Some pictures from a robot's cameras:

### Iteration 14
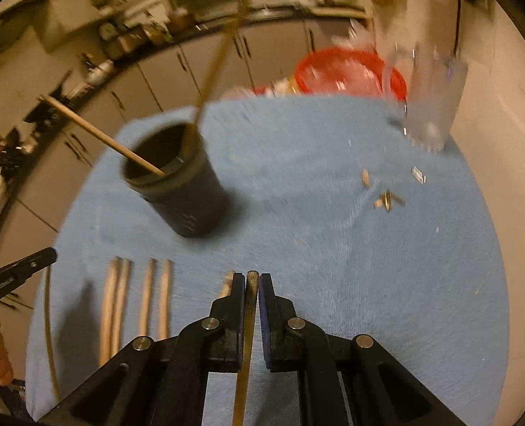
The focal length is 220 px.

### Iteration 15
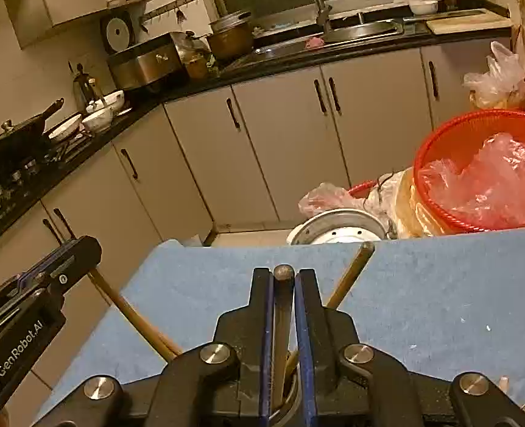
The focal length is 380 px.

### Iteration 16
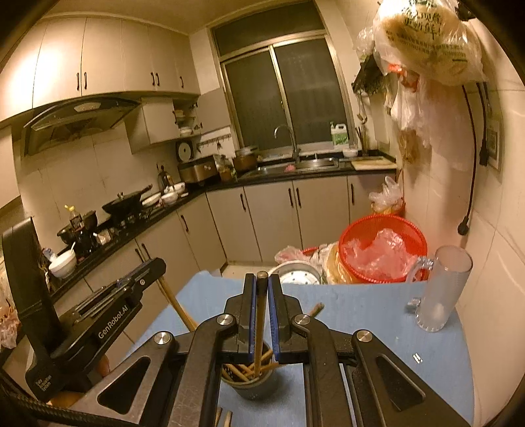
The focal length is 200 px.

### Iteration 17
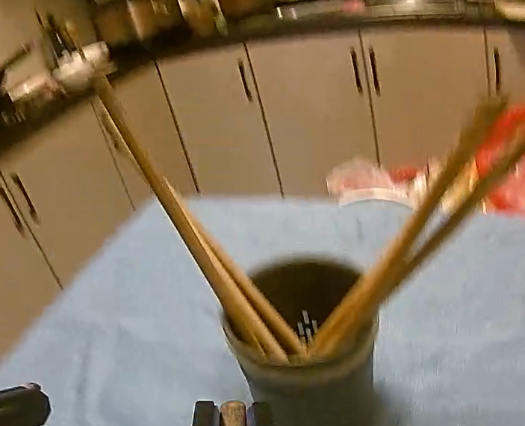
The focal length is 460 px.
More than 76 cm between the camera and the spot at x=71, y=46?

Yes.

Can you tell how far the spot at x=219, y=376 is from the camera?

32.7 cm.

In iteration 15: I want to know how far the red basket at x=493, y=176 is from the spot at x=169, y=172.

134.3 cm.

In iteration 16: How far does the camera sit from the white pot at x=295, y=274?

85.2 cm.

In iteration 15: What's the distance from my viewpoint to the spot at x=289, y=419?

23.5 cm.

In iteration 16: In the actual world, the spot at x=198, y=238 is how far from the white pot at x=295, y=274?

93.6 cm.

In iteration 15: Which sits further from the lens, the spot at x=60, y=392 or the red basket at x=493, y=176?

The red basket at x=493, y=176.

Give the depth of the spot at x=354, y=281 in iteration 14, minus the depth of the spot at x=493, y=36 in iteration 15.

-77.0 cm.

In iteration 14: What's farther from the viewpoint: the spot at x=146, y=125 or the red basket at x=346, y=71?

The red basket at x=346, y=71.

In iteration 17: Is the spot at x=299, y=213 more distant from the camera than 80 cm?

No.

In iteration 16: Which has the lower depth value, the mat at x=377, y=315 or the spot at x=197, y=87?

The mat at x=377, y=315.

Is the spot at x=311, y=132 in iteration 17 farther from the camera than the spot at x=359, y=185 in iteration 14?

Yes.

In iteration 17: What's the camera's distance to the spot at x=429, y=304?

34.9 cm.

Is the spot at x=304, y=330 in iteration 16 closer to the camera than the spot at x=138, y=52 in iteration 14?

Yes.

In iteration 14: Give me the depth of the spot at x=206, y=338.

6.4 cm.

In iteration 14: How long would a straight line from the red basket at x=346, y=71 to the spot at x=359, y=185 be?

45.0 cm.

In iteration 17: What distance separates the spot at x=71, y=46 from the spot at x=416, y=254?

180.9 cm.

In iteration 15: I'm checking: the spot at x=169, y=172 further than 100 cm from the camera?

Yes.

